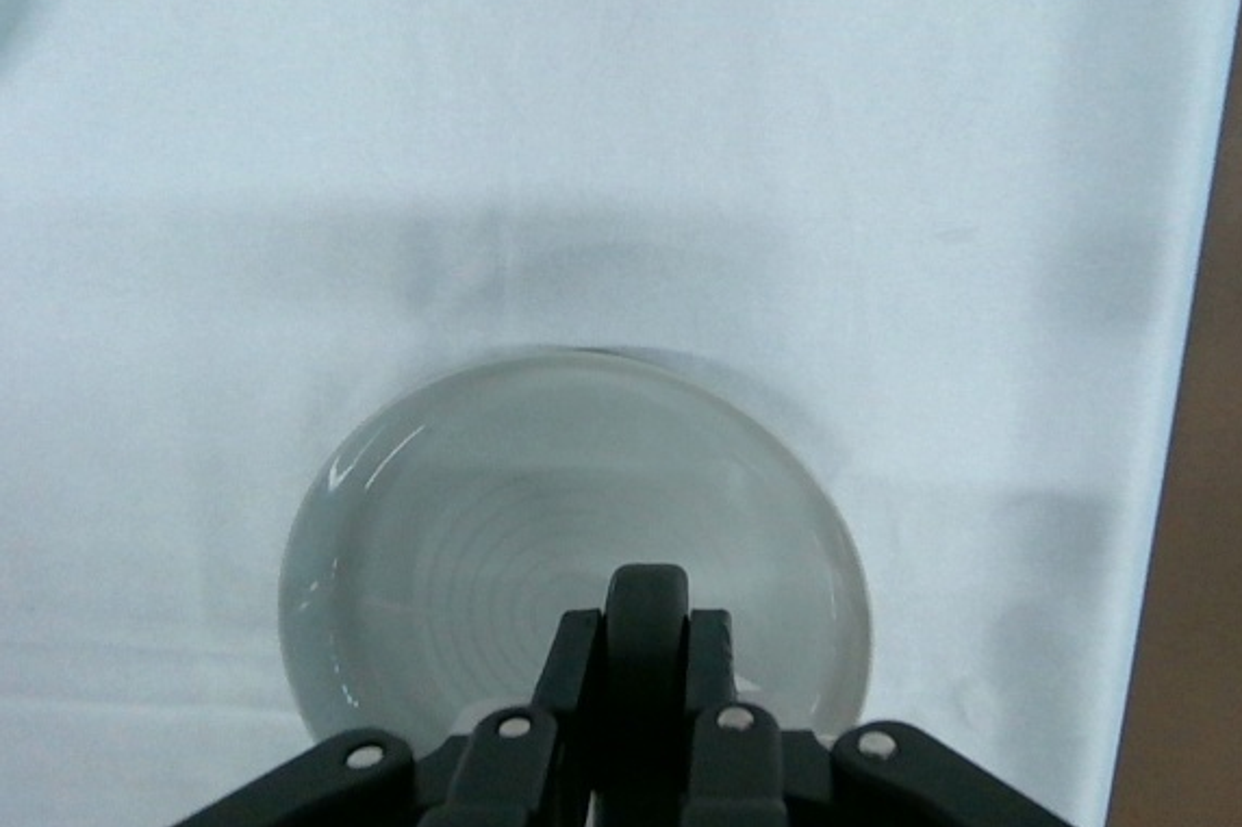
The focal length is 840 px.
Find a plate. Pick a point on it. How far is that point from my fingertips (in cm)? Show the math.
Where the fingertips would meet: pixel (644, 656), depth ≈ 16.4 cm
Plate: pixel (435, 567), depth ≈ 27.4 cm
Forward = object depth - fingertip depth = 27.4 - 16.4 = 11.0 cm
Right of the fingertips ≈ -7.6 cm
Down from the fingertips ≈ 1.1 cm
Total distance = √(forward² + right² + down²) = √(11.0² + (-7.6)² + 1.1²) = 13.4 cm
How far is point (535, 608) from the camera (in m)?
0.275
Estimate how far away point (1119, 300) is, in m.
0.251
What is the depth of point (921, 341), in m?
0.256
